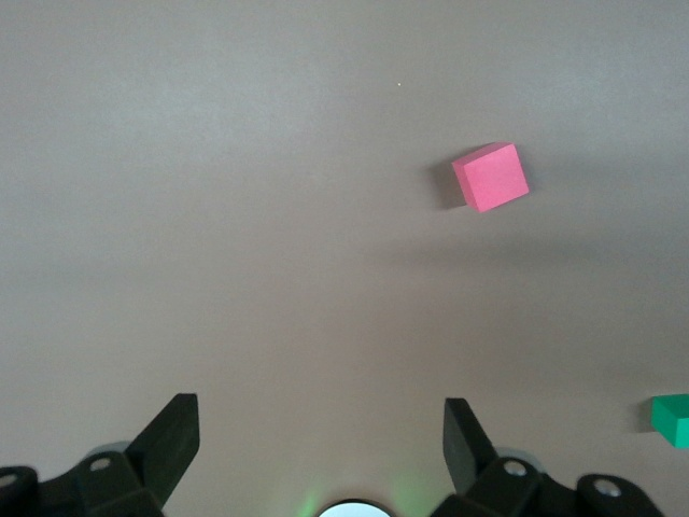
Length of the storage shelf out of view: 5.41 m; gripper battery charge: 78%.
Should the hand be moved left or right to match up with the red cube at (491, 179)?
It's right for the red cube at (491, 179).
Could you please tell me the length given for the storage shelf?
The storage shelf's length is given as 5.41 m.
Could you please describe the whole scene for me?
A smooth, plain grey surface fills most of the view, with a pink block in the upper right and a green one partly cut off at the right edge. Two black gripper fingers reach in from the bottom, with a bright, pale rounded shape between them. Soft shadows fall beside the blocks.
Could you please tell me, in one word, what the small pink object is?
Cube
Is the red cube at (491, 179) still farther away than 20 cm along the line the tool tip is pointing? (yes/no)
yes
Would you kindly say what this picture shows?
It shows two small colourful blocks on a plain grey surface, with the black fingers of a gripper at the bottom edge.
